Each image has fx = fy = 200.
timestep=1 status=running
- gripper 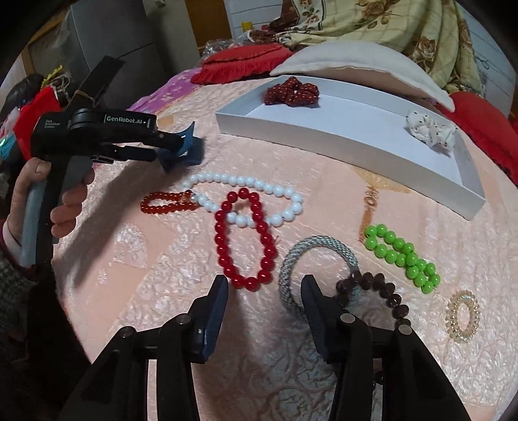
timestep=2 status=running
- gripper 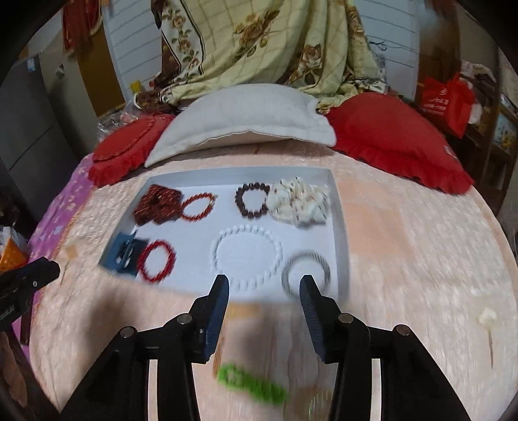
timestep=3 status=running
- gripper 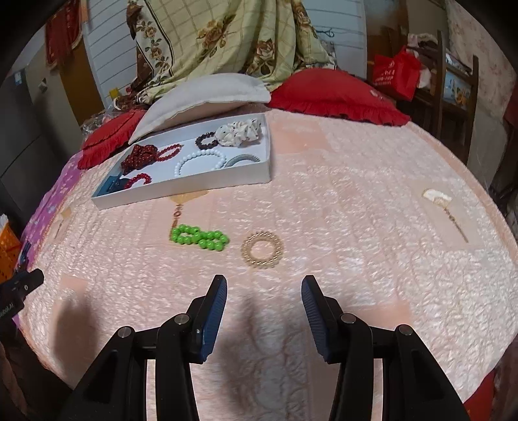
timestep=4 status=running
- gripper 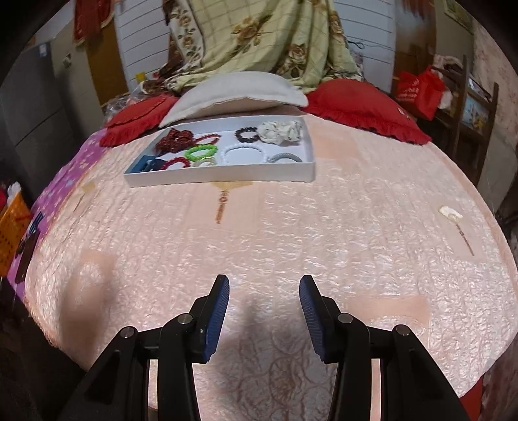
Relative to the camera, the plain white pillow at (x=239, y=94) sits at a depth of 17 inches.
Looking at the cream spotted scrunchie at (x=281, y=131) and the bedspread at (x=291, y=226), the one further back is the cream spotted scrunchie.
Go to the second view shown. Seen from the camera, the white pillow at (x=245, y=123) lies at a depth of 13 inches.
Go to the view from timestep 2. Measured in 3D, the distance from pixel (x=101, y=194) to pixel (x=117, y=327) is 15 inches.
